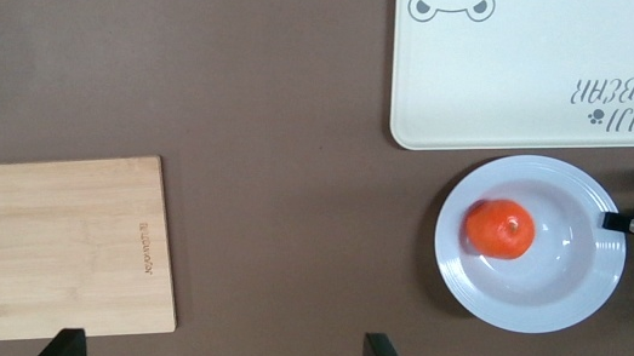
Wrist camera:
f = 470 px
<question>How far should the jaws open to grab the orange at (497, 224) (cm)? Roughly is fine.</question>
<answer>8</answer>
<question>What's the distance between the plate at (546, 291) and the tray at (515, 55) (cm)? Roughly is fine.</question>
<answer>32</answer>
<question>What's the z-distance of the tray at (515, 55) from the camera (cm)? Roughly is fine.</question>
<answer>57</answer>
